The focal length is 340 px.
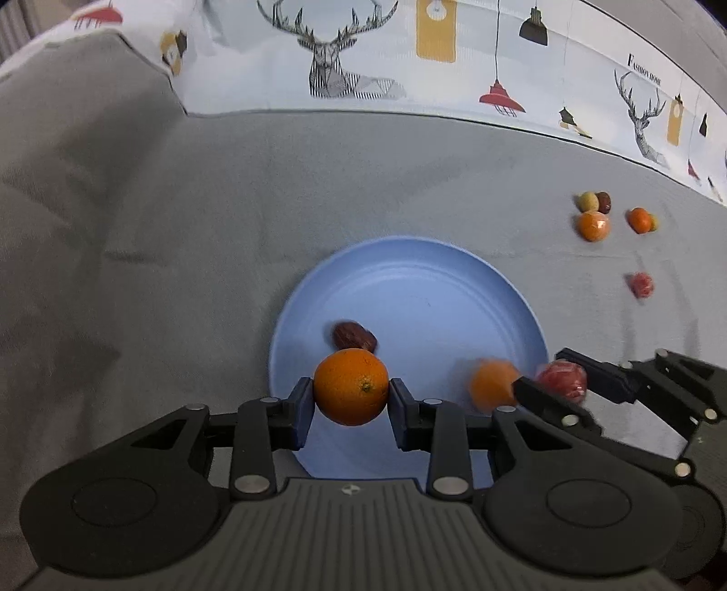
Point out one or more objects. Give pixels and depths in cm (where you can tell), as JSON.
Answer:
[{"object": "small orange", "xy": [639, 221]}, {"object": "red wrapped fruit", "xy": [642, 285], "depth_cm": 27.6}, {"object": "blue plate", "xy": [409, 282], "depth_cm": 25.5}, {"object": "yellowish fruit", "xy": [587, 199], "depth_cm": 31.8}]

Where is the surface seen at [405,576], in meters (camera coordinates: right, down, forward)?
(0.008, 0.041, 0.038)

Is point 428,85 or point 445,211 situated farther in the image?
point 428,85

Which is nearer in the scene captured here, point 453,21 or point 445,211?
point 445,211

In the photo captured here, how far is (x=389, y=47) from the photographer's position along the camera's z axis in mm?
369

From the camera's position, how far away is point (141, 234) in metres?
0.237

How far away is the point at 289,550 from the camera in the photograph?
1.68 inches

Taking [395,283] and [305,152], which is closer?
[395,283]

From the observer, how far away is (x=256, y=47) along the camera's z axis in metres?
0.351

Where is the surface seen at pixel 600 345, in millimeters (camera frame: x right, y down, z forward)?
(231, 39, 253)

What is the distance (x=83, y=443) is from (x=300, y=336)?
174 millimetres

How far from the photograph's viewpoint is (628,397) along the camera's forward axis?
5.19 inches

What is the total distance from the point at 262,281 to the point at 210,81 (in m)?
0.296

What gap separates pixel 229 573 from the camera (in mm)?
36

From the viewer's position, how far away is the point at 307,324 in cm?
22.6

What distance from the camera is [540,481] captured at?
5.6 cm

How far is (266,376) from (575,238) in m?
0.335

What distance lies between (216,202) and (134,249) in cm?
8.4
